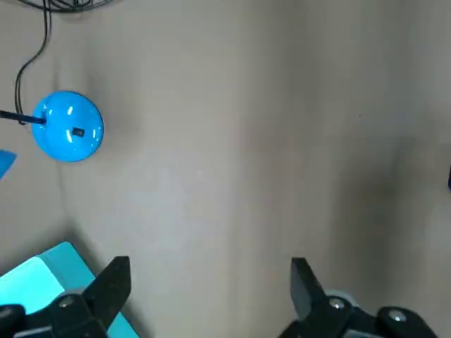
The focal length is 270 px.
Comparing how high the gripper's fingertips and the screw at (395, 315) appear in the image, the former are higher.
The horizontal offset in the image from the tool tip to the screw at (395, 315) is 0.06 m to the right.
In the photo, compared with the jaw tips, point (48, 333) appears lower.
